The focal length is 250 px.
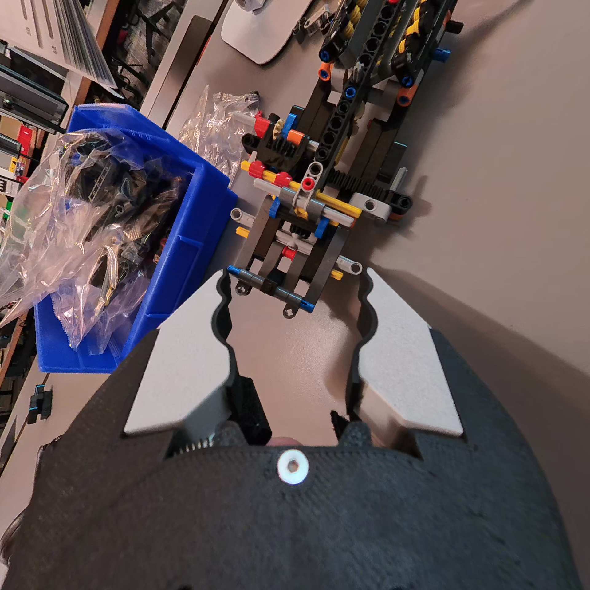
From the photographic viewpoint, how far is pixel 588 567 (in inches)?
3.44

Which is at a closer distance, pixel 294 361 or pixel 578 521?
pixel 578 521

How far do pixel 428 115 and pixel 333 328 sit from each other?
0.464ft

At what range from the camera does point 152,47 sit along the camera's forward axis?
3.07 metres

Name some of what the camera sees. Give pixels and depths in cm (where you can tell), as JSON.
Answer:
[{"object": "partly built lego model", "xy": [322, 191]}, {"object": "blue bin", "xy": [191, 239], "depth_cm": 21.4}]

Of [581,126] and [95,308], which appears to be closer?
[581,126]

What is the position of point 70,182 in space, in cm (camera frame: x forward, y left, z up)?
(19.4, 17.6, 8.8)

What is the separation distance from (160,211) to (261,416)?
211mm

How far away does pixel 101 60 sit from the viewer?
0.19 metres

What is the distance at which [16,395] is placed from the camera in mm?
3596

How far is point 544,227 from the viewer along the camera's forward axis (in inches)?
4.28

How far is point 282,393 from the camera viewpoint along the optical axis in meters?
0.18

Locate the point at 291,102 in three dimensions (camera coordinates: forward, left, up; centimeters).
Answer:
(22.4, 0.3, 17.4)

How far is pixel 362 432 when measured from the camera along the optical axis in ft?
0.19

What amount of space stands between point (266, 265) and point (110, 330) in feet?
0.62

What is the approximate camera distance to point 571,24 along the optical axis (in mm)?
114

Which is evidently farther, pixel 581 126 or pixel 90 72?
pixel 90 72

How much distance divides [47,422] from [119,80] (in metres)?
4.27
